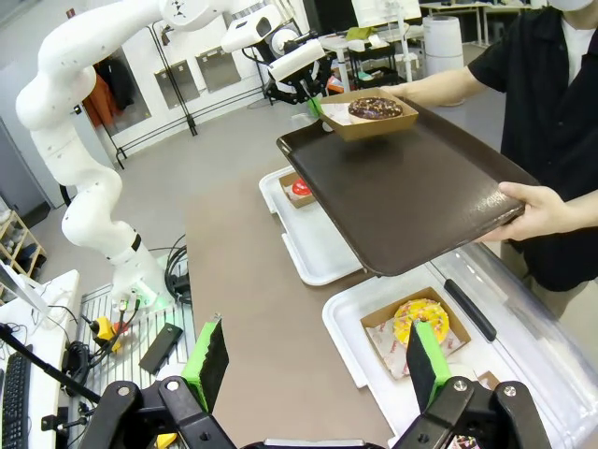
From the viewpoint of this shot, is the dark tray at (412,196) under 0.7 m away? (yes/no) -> Yes
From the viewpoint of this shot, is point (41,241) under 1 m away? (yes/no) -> No
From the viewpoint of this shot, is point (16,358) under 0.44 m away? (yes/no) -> No
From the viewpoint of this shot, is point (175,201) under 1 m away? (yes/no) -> No
